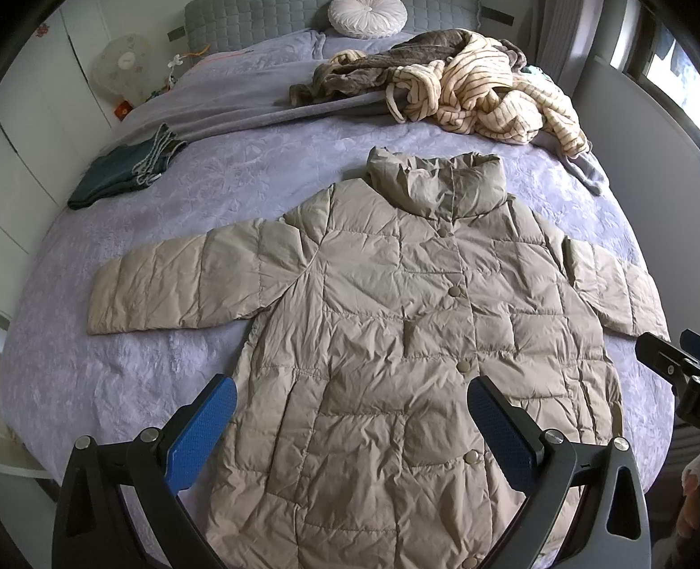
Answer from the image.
Where in the image can you see a padded coat?
[392, 332]
Find the bed. Give the pixel, then the depth in cm.
[123, 384], 30 cm
